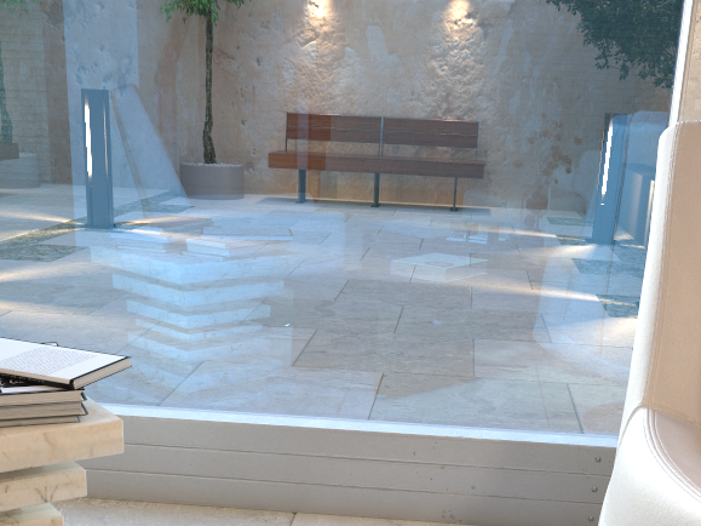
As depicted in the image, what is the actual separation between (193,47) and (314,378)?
80 centimetres

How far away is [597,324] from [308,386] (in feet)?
2.35

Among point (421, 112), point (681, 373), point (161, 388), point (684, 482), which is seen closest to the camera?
point (684, 482)

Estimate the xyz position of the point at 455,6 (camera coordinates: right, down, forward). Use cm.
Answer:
(23, -55, 245)

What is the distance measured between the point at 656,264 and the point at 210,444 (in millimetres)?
1212

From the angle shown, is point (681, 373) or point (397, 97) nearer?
point (681, 373)

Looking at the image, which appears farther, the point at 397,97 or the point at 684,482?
the point at 397,97

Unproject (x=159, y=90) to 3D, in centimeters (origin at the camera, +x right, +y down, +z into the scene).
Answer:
(-43, -38, 255)

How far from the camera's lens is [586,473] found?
2496 millimetres

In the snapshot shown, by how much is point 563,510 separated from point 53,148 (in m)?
1.49

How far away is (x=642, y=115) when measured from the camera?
243 cm

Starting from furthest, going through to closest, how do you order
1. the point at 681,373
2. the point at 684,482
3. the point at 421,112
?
the point at 421,112 > the point at 681,373 > the point at 684,482

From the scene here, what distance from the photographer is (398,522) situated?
255 cm

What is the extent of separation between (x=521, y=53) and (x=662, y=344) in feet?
2.82

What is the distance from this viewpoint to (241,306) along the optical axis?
8.52ft

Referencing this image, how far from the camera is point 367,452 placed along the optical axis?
2551mm

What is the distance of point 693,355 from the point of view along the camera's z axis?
1.85 m

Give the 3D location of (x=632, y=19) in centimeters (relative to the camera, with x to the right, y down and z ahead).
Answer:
(61, -51, 241)

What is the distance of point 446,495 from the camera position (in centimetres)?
254

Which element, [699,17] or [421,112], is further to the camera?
[421,112]

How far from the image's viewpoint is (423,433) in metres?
2.54

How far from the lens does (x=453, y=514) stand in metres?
2.55

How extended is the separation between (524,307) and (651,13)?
2.25 ft
